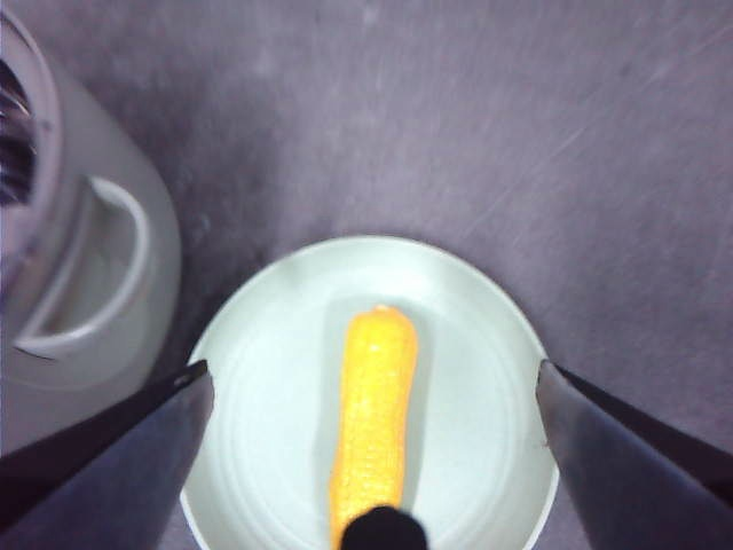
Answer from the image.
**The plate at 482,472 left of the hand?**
No

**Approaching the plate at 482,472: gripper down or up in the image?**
down

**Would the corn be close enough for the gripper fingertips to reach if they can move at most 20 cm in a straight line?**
Yes

